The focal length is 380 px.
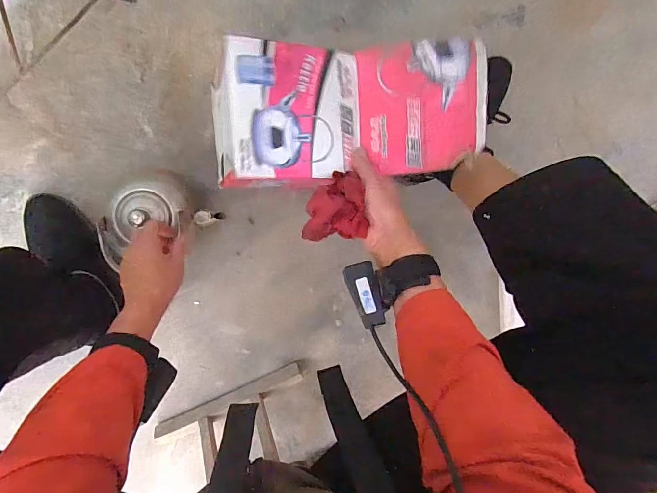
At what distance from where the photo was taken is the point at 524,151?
751 millimetres

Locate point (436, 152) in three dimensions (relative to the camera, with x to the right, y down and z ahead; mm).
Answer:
(128, -111, 459)

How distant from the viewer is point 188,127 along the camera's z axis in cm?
63.0

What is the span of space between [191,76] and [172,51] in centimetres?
4.8

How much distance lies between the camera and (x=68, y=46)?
57.3 cm

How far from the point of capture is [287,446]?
0.72 m

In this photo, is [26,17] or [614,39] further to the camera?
[614,39]

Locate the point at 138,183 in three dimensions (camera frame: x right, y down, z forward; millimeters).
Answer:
(-280, -92, 542)

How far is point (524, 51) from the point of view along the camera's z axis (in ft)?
2.37

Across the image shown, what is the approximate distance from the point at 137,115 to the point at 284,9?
309 mm

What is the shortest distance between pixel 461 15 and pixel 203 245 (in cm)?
62.9

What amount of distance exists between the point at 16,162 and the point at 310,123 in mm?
502

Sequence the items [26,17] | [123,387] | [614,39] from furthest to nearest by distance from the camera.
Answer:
[614,39]
[26,17]
[123,387]

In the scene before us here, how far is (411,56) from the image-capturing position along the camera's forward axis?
18.33 inches

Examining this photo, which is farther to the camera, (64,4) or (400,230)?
(64,4)

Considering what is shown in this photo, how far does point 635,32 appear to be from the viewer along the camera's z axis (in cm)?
78.9

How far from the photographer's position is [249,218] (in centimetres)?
66.7

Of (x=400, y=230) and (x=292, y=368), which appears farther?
(x=292, y=368)

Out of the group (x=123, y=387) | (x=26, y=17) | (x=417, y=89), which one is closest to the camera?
(x=123, y=387)

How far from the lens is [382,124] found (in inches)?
18.52

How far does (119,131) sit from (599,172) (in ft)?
2.26

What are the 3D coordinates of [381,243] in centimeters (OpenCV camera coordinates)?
(5.7, -0.3, 42.6)

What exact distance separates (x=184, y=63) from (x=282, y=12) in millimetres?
188
